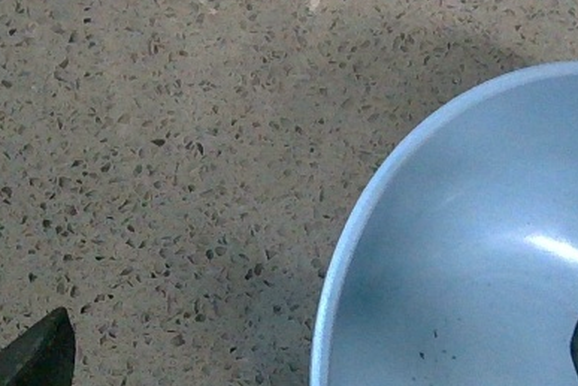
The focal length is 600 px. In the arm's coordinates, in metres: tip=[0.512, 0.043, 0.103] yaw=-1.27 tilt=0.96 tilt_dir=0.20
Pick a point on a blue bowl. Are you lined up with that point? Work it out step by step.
Blue bowl: at (571, 186)
Spot straight below the gripper: (313, 328)
Gap right in the image ≈ 0.079 m
Gap up in the image ≈ 0.048 m
Image right, in the arm's axes = (cos(yaw), sin(yaw)) = (cos(-1.27), sin(-1.27)) = (0.296, -0.955)
Image up, in the arm's axes = (-sin(yaw), cos(yaw)) = (0.955, 0.296)
Move = gap right * image right + gap up * image up = 0.079 * (0.296, -0.955) + 0.048 * (0.955, 0.296) = (0.069, -0.061) m
Target = tip + move = (0.512, 0.043) + (0.069, -0.061) = (0.581, -0.018) m
Distance to move = sqrt(0.069^2 + (-0.061)^2) = 0.092 m
Lined up (within 0.02 m)? 0.092 >= 0.02, so no
